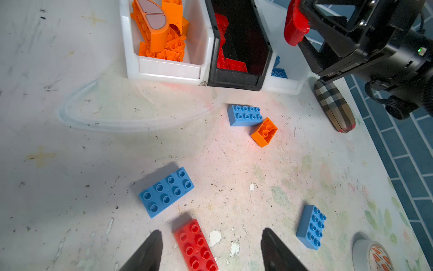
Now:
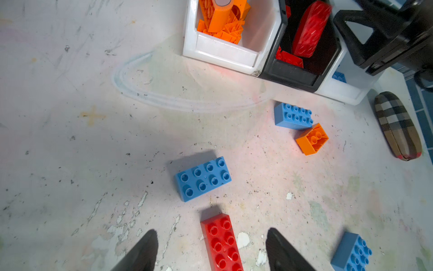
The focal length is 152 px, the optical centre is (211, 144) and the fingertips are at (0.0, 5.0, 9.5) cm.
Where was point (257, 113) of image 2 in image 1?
[212, 119]
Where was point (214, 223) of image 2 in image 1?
[182, 230]
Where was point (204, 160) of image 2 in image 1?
[166, 173]
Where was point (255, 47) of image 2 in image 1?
[198, 60]
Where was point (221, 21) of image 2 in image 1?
[161, 41]
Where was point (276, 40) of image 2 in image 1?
[214, 53]
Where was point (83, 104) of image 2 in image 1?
[28, 146]
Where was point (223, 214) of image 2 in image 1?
[192, 219]
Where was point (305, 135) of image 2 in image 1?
[257, 130]
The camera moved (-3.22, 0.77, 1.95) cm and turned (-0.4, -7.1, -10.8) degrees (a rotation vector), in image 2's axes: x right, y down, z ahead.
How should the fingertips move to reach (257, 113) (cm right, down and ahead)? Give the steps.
Match in image 1: (212, 119)
Lens distortion: small
Without the rotation = (212, 119) rotated by (0.4, 7.1, 10.8) degrees = (236, 120)
Parallax in x = 236 − 257 = -21 px
Pixels from centre = 236 − 211 = 25 px
Depth = (focal length × move right − pixels from centre × move ahead) ÷ parallax = (152 × (-3.22) − 25 × 1.95) ÷ (-21) = (-489.44 − 48.75) ÷ (-21) = -538.19 ÷ (-21) = 25.6 cm
Right of the camera ≈ 7.7 cm
Down from the camera ≈ -4.9 cm
From the fingertips = (right, down, depth) − fingertips = (7.7, -4.9, 25.6) − (0.0, 5.0, 9.5) = (7.7, -9.9, 16.1) cm
Would the fingertips close on that exact spot? no
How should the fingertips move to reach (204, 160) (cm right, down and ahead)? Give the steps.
Match in image 1: (166, 173)
Lens distortion: small, but non-square pixels can throw off triangulation
Depth ≈ 20.4 cm
Right of the camera ≈ -1.0 cm
Down from the camera ≈ 1.9 cm
From the fingertips = (right, down, depth) − fingertips = (-1.0, 1.9, 20.4) − (0.0, 5.0, 9.5) = (-1.0, -3.1, 10.9) cm
Would the fingertips close on that exact spot? no
